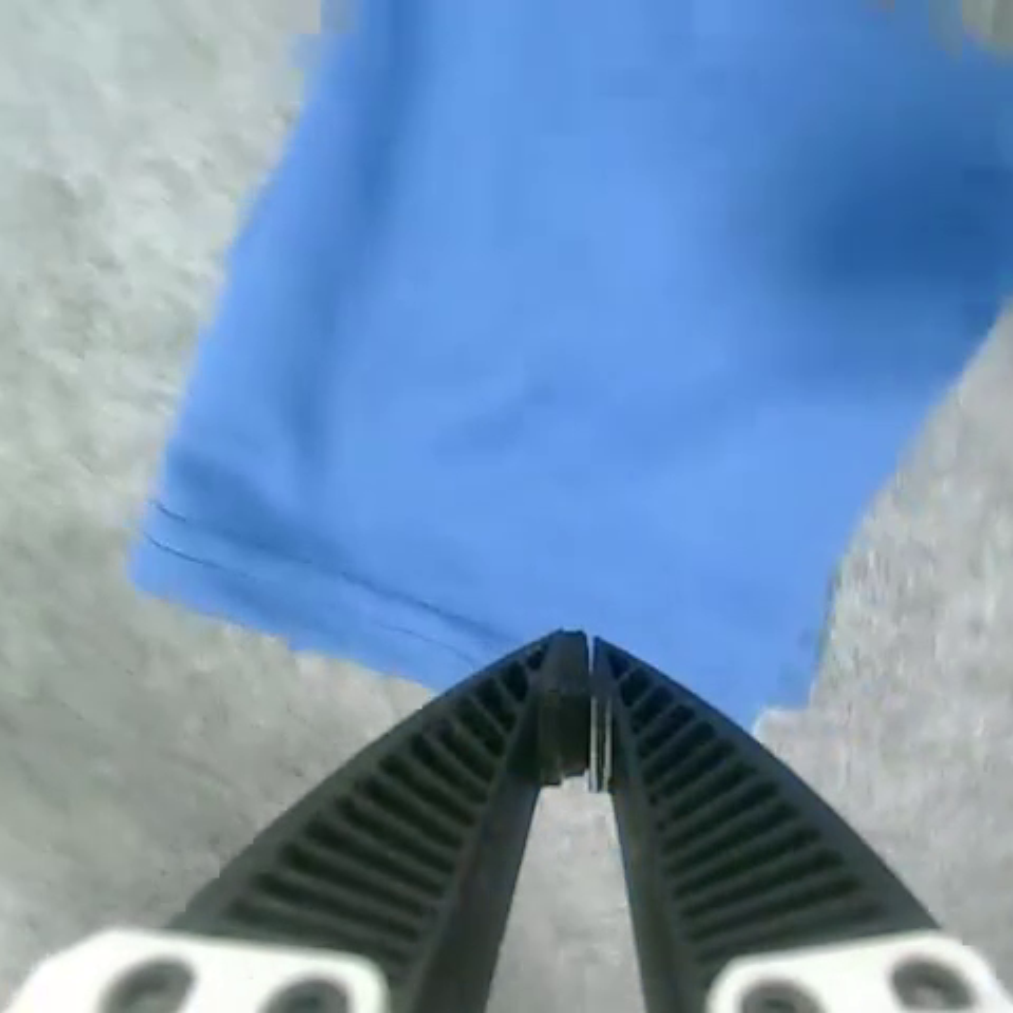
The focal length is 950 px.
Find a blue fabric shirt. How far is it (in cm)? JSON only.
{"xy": [608, 285], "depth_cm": 20.4}
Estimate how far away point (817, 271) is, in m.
0.200
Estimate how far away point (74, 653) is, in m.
0.241
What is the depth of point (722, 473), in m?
0.214
